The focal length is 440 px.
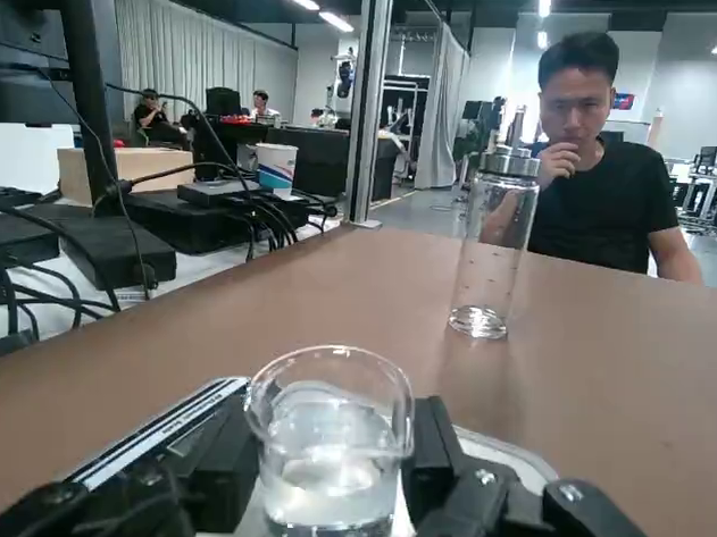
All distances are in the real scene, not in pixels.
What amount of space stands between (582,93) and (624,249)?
1.370ft

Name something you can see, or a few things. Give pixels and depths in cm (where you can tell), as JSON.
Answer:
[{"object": "cup", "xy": [330, 479]}, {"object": "brown desk", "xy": [588, 371], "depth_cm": 36.8}, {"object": "pale curtain", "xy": [206, 52], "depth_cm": 592.8}, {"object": "grey floor", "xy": [423, 210]}]

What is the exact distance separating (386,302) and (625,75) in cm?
691.8

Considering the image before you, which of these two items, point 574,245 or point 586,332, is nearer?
point 586,332

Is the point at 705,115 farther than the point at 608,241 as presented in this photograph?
Yes

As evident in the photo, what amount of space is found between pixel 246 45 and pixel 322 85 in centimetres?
115.9

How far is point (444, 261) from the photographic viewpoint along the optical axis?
64.8 cm

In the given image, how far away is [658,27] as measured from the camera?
18.280 ft

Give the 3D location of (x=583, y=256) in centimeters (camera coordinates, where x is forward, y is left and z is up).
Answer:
(115.6, -59.8, 3.3)

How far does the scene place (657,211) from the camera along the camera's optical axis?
3.724 feet

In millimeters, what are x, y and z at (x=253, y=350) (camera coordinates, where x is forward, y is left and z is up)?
(350, 83, -65)

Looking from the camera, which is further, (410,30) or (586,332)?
(410,30)

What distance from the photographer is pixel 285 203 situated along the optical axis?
0.712m

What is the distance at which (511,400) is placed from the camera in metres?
0.316

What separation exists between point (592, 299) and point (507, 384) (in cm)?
28.3

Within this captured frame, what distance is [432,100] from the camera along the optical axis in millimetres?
6023

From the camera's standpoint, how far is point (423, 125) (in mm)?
6188

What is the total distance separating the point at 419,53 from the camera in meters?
6.008
